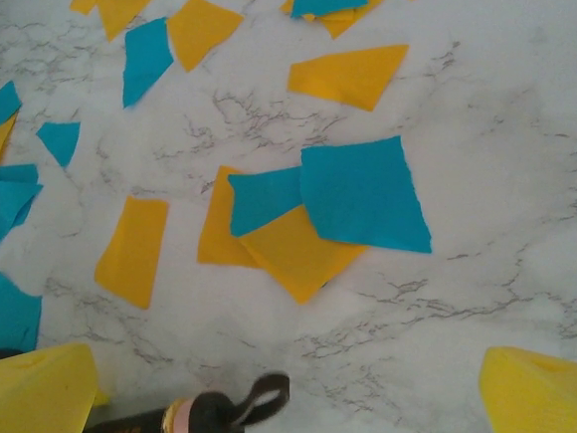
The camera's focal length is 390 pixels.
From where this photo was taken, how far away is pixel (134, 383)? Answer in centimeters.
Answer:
23.4 cm.
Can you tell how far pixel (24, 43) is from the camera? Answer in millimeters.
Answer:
It's 351 mm away.
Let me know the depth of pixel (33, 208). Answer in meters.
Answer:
Maybe 0.301 m.
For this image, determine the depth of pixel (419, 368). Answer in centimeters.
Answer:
17.8 cm, roughly.
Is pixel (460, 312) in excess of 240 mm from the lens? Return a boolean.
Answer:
False
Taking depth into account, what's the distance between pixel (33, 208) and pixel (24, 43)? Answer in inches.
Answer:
6.5 in or so.
